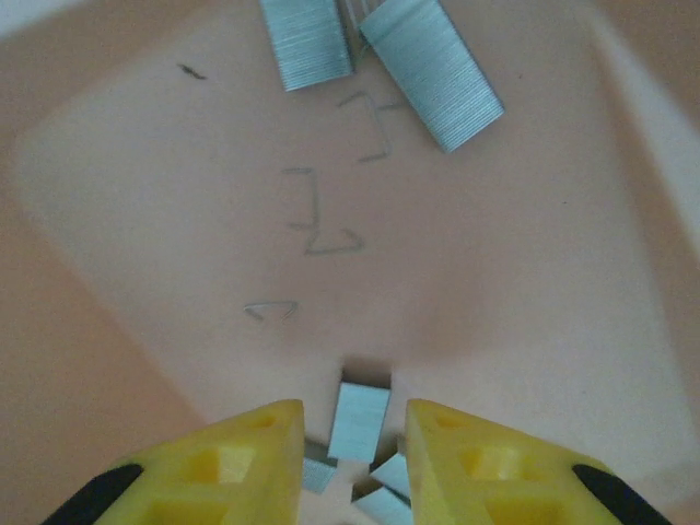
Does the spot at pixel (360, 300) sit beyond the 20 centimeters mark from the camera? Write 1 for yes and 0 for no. 0
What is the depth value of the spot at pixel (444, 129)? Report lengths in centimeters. 7.5 centimeters.
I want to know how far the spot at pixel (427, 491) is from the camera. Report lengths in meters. 0.070 meters.
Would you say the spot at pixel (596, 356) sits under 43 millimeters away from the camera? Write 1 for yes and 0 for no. 0
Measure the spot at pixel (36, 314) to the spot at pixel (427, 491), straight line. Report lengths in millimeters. 102 millimeters.
